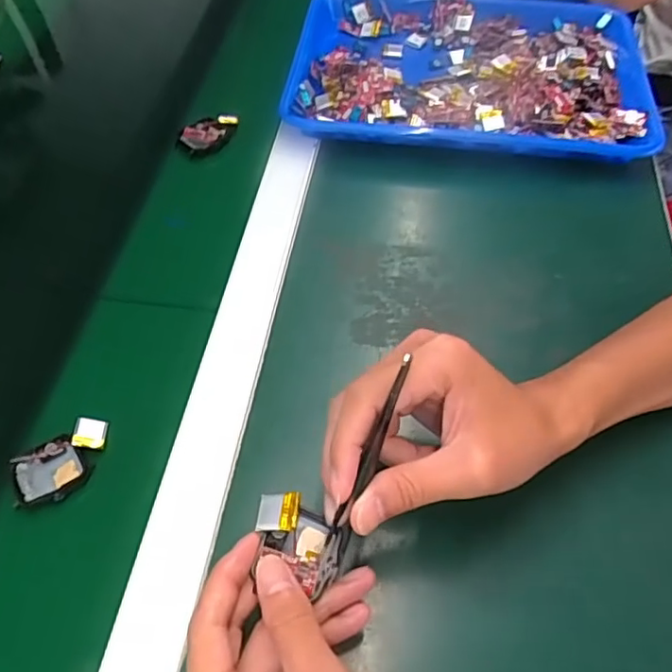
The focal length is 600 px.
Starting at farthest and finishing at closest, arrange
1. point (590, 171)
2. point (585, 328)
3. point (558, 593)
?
point (590, 171)
point (585, 328)
point (558, 593)

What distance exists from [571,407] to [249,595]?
0.625 feet

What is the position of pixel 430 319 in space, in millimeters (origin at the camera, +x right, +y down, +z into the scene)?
(68, -11, 439)

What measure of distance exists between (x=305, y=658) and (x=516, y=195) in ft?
1.355

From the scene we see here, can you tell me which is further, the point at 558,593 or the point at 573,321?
the point at 573,321

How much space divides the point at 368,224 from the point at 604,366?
226 millimetres

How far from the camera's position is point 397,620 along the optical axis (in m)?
0.322

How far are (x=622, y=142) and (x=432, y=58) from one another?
216mm

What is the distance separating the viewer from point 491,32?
0.638 m

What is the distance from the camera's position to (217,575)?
272 mm

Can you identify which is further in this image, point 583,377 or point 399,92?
point 399,92

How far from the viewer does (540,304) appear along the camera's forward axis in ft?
1.468

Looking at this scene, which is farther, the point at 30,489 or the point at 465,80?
the point at 465,80

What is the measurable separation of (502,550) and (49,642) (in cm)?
27.0

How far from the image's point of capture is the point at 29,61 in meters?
1.923

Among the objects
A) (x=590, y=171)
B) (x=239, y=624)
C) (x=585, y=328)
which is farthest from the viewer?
(x=590, y=171)

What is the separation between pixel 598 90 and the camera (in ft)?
1.910

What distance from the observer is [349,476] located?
275mm

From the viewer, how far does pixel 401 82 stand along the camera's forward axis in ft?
1.853

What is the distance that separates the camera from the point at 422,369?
28.4 centimetres

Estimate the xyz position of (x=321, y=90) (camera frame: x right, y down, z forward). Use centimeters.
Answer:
(-1.4, -23.5, 58.2)

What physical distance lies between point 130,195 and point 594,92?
68.78 inches

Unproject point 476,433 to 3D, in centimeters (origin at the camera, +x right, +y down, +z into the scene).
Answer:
(6.6, 4.6, 28.5)
